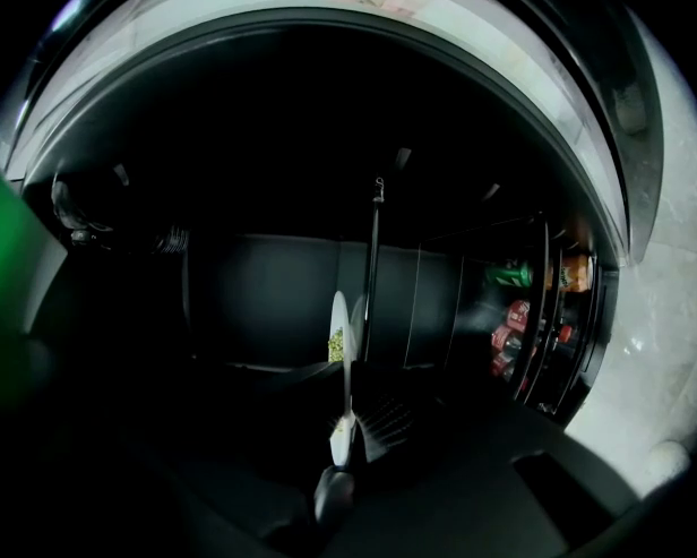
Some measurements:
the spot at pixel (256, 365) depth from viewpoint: 321 millimeters
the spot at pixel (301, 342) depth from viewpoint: 328 millimeters
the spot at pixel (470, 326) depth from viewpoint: 376 millimeters
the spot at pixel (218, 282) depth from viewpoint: 297 millimeters
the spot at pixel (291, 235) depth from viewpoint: 308 millimeters
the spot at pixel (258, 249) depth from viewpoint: 302 millimeters
